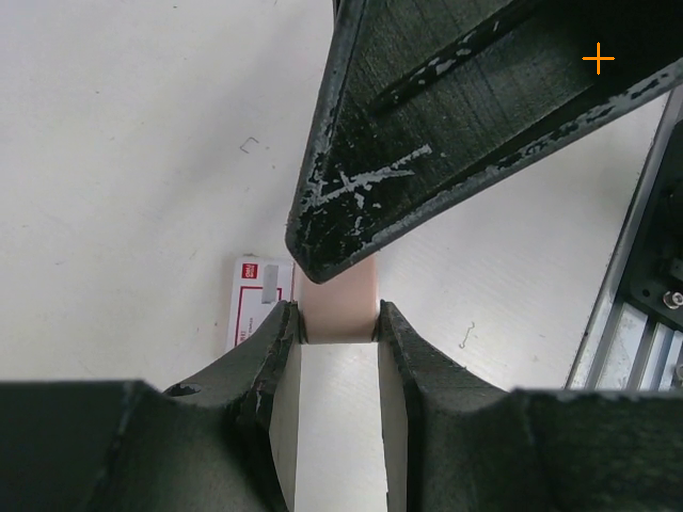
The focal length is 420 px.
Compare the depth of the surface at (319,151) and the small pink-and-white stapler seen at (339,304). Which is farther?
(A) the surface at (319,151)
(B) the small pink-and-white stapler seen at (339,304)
(B)
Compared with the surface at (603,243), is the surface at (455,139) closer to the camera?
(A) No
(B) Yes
(B)
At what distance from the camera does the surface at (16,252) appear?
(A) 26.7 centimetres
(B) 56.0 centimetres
(A)
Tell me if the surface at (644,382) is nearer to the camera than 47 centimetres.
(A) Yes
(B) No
(A)
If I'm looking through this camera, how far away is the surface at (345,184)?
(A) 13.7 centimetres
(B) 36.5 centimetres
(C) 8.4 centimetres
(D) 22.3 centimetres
(C)
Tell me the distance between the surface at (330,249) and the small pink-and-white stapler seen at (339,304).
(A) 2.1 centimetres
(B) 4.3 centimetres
(B)
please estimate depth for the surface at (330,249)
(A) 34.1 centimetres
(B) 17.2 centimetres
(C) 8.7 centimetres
(C)
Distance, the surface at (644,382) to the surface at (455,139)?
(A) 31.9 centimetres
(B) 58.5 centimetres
(A)
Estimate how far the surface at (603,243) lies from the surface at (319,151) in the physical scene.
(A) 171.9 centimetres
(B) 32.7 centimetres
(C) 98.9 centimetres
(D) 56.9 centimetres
(B)
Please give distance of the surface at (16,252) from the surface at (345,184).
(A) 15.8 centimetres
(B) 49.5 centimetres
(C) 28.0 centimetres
(C)
